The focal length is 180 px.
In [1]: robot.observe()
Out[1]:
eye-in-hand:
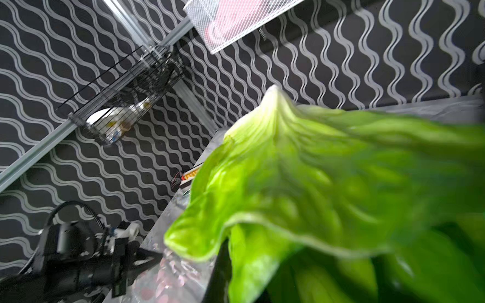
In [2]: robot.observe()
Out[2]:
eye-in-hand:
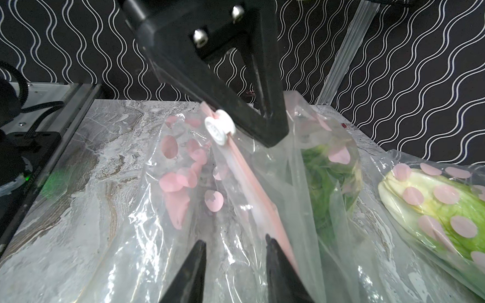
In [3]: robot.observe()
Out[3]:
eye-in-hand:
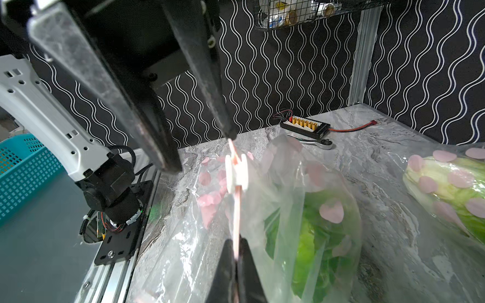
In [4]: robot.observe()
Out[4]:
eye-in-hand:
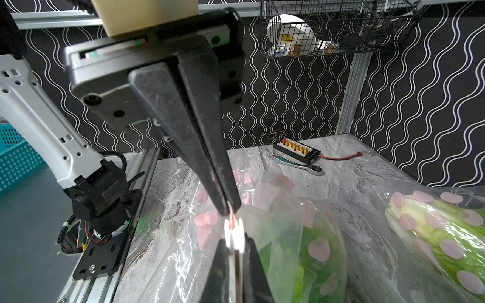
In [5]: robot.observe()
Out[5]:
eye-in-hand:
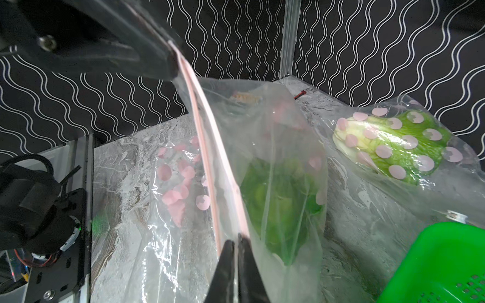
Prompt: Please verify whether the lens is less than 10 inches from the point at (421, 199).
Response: No.

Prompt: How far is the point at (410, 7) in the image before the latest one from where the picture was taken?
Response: About 18 inches.

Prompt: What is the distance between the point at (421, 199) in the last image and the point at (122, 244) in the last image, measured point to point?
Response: About 22 inches.

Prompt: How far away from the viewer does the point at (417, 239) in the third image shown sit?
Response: About 12 inches.

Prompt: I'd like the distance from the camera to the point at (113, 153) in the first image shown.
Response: About 25 inches.

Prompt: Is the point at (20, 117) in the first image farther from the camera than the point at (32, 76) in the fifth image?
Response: Yes.

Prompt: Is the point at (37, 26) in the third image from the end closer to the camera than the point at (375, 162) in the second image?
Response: Yes.

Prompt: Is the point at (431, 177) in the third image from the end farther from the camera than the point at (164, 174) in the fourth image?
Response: No.

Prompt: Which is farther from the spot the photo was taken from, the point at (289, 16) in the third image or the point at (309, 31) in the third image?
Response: The point at (309, 31) in the third image.

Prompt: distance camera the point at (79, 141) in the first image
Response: About 22 inches.

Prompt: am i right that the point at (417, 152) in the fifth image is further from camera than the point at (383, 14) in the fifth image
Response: No.

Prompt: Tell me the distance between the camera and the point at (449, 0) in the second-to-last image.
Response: About 15 inches.

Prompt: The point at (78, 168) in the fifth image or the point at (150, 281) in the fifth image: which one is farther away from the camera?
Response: The point at (78, 168) in the fifth image.

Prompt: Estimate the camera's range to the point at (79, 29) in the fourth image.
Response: About 18 inches.

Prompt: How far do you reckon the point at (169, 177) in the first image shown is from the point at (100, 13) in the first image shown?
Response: About 23 inches.

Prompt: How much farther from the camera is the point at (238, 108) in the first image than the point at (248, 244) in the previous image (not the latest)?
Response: 26 inches.

